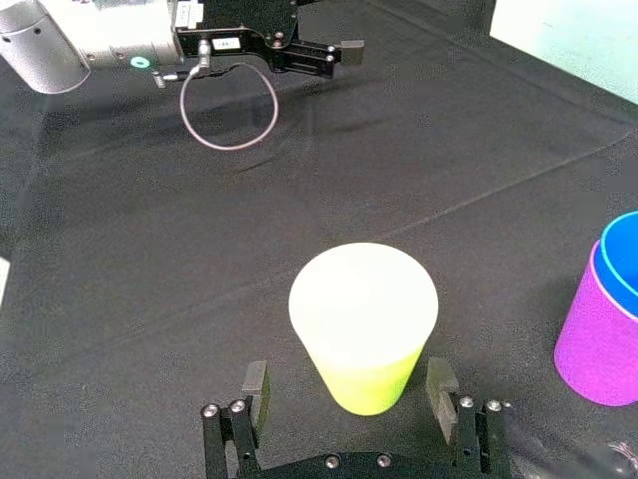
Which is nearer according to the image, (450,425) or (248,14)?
(450,425)

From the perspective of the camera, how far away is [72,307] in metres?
0.289

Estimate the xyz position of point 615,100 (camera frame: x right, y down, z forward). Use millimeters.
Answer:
(301, -149, 399)

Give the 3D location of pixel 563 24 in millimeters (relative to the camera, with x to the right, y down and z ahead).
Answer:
(443, -407, 715)

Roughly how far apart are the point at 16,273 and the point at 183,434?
8.47 inches

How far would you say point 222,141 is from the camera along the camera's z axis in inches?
16.58

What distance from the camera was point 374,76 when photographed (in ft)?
1.603

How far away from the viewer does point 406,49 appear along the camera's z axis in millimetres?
534

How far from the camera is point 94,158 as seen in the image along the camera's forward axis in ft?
1.389

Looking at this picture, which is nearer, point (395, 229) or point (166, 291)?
point (166, 291)

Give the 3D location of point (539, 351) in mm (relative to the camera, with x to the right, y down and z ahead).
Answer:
(129, 63, 232)

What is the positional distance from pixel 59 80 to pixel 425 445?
0.386m

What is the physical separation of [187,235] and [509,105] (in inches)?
13.86

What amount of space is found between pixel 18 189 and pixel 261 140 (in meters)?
0.255

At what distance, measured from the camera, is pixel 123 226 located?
345 mm

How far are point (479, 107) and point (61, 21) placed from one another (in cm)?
38.7

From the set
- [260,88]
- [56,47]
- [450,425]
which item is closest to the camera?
[450,425]

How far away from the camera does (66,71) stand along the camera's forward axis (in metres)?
0.323

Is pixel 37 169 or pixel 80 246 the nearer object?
pixel 80 246

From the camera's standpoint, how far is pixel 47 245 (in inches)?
13.26

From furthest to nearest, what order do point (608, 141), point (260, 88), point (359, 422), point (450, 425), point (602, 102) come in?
point (260, 88) > point (602, 102) > point (608, 141) > point (359, 422) > point (450, 425)

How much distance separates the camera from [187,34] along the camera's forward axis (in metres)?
0.309

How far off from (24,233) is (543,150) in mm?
479
